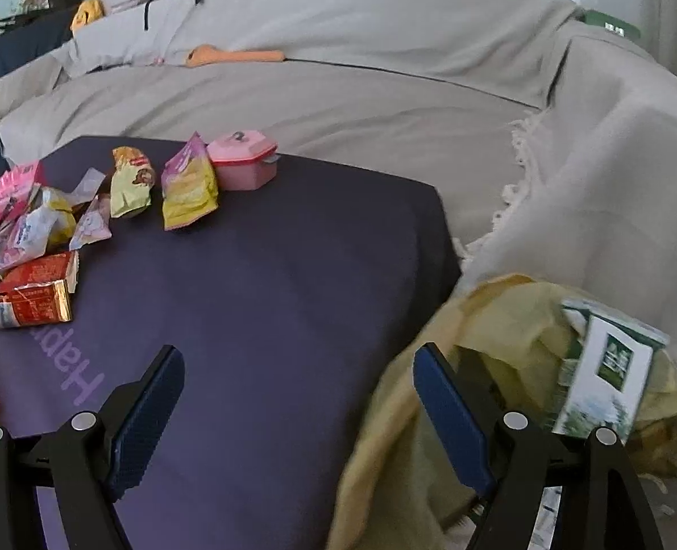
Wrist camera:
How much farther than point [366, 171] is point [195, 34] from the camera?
59.3 cm
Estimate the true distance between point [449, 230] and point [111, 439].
32.9 cm
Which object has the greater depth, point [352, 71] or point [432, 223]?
Point [352, 71]
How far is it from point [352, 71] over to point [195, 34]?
66.7 cm
